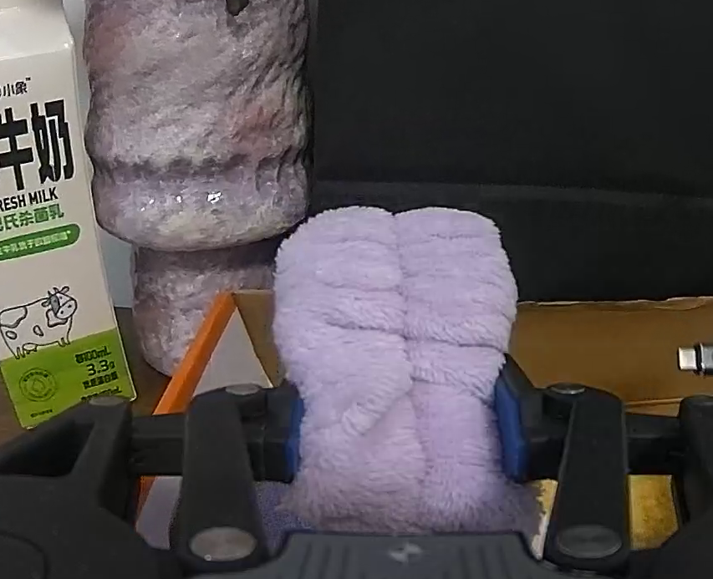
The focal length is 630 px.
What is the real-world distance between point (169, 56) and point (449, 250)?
18.5cm

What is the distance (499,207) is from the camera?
298 millimetres

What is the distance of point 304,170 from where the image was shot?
1.020 feet

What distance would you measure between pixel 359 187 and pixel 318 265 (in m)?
0.167

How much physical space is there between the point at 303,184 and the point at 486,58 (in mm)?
110

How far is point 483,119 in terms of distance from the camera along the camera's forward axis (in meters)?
0.282

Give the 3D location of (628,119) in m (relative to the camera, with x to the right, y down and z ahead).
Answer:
(0.132, -0.080, 0.274)

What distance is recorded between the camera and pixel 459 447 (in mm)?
118

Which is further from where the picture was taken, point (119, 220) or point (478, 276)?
point (119, 220)

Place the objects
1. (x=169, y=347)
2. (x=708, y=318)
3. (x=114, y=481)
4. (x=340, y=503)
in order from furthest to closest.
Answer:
1. (x=169, y=347)
2. (x=708, y=318)
3. (x=340, y=503)
4. (x=114, y=481)

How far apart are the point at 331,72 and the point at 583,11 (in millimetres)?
123

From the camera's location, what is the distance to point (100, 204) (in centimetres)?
29.9

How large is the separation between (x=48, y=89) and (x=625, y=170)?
0.282m

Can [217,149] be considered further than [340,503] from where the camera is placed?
Yes

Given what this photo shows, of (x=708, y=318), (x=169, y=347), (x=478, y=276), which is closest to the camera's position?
(x=478, y=276)

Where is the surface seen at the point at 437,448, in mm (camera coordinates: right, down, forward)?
(15, 31, 118)

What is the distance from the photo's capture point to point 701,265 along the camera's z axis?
11.78 inches

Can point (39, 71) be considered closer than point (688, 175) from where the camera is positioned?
Yes

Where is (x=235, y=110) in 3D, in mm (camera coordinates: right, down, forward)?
(-58, -83, 282)

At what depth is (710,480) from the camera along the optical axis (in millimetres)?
71

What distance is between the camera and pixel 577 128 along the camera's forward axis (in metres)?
0.279

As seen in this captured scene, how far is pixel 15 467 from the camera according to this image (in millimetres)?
80

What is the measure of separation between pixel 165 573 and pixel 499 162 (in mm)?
264
